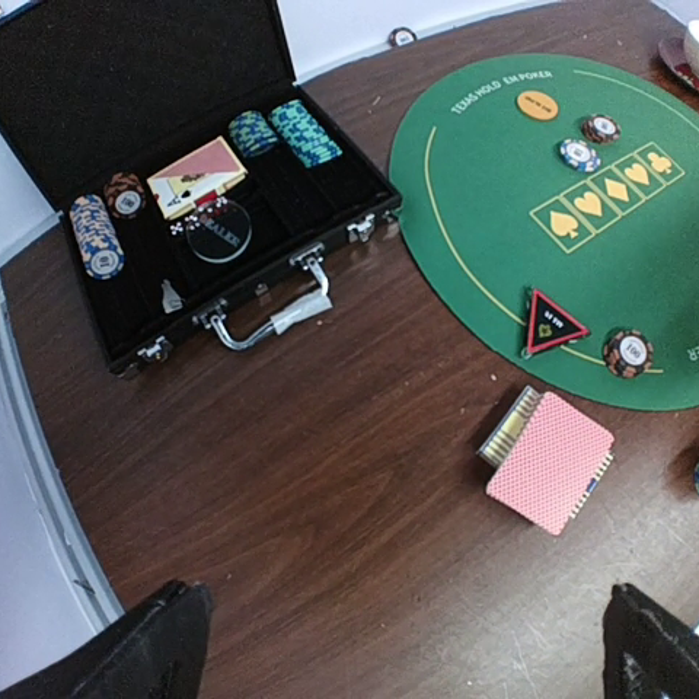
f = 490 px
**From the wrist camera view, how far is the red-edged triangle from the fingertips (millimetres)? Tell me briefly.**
Roughly 346mm.

